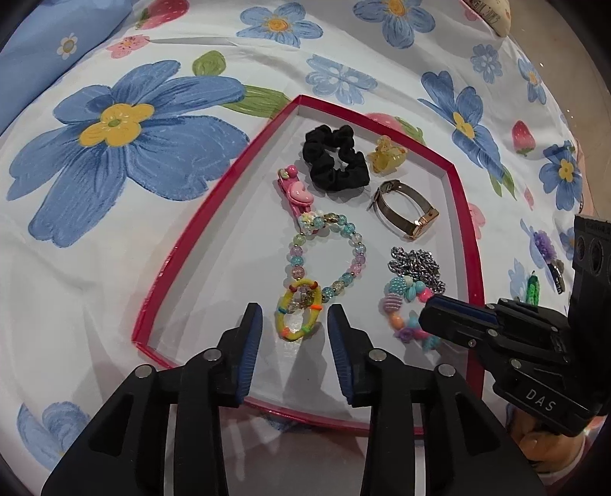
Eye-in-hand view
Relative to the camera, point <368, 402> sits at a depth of 63 mm.
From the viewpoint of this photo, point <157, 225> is 128 mm away.
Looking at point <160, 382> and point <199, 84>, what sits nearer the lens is point <160, 382>.
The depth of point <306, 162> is 201 mm.
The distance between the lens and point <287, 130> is 215 mm.
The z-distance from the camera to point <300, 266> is 148 mm.
